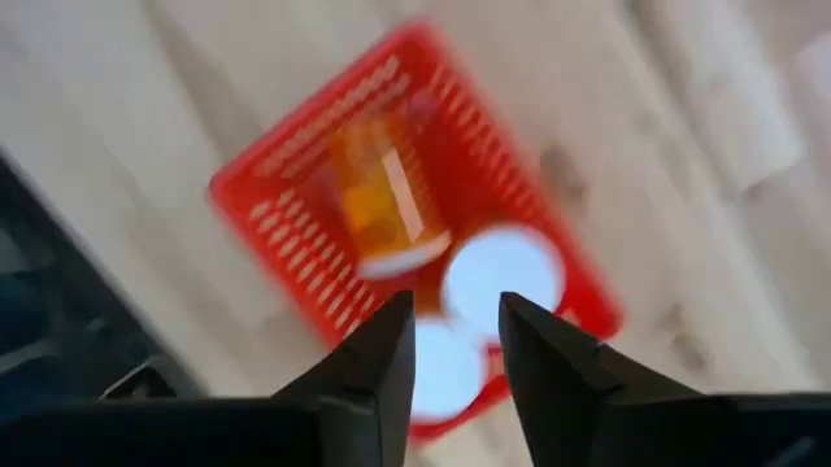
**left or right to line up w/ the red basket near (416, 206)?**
left

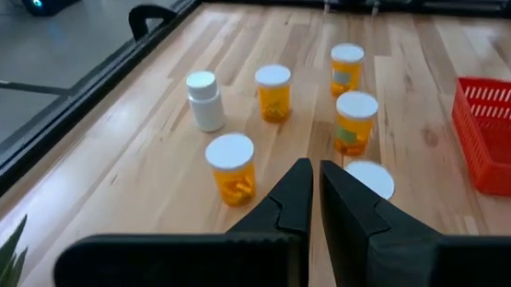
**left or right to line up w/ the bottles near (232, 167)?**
left

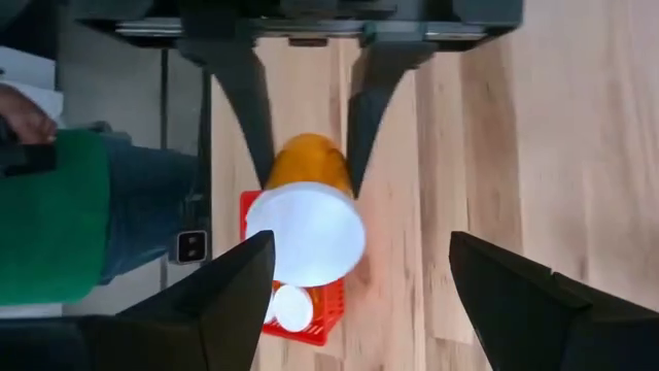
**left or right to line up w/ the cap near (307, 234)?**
left

